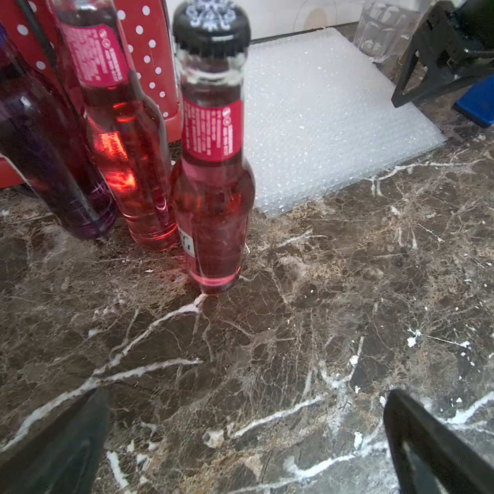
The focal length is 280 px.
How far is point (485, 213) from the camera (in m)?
0.353
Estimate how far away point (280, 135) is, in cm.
37.4
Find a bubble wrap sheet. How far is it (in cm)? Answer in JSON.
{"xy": [328, 132], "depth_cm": 38.2}
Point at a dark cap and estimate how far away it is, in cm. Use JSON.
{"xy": [210, 23], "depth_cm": 9.2}
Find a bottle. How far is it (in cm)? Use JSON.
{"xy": [20, 110], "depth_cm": 17.2}
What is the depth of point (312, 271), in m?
0.294
